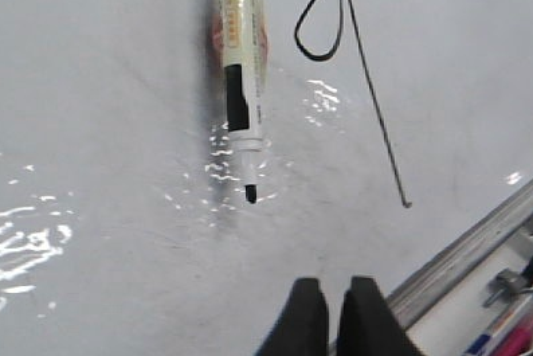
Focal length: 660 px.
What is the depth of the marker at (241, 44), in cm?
30.2
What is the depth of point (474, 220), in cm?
41.6
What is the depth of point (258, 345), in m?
0.293
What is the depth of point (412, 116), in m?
0.390
